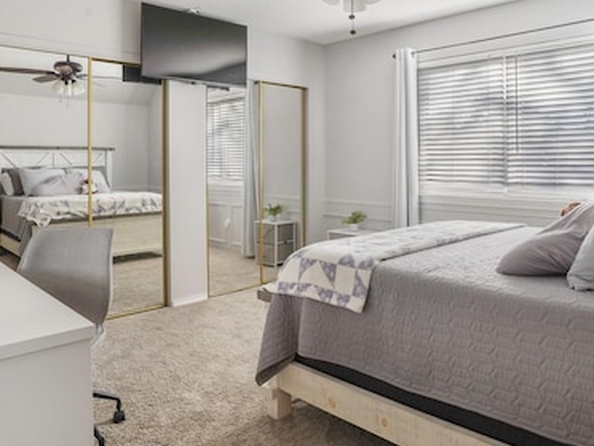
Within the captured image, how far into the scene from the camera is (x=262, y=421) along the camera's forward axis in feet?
7.96

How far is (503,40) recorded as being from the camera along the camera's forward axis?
3910mm

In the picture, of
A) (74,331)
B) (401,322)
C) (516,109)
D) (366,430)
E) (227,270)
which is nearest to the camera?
(74,331)

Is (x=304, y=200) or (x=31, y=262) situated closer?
(x=31, y=262)

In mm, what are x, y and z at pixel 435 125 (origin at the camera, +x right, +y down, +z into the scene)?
(1305, -918, 4521)

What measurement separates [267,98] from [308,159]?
80cm

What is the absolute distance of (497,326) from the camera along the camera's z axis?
1600 millimetres

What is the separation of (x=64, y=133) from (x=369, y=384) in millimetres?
3023

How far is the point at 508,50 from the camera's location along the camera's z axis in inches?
153

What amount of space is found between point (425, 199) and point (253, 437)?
2994mm

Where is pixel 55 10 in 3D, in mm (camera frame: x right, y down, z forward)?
(-1734, -1545, 3689)

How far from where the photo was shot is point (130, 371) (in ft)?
10.1

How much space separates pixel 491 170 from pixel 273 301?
2.65 metres

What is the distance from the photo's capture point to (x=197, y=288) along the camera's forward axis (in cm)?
463

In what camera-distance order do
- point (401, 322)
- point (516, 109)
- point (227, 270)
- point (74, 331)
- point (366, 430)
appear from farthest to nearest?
1. point (227, 270)
2. point (516, 109)
3. point (366, 430)
4. point (401, 322)
5. point (74, 331)

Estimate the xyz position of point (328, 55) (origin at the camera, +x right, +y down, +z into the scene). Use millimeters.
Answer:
(357, -1867, 5403)

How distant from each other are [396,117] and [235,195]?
5.65 ft

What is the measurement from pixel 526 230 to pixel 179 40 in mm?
3130

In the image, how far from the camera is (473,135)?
4.23m

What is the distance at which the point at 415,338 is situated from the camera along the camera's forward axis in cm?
182

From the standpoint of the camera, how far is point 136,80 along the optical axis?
13.6ft

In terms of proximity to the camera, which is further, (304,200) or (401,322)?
(304,200)

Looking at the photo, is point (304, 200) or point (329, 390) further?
point (304, 200)
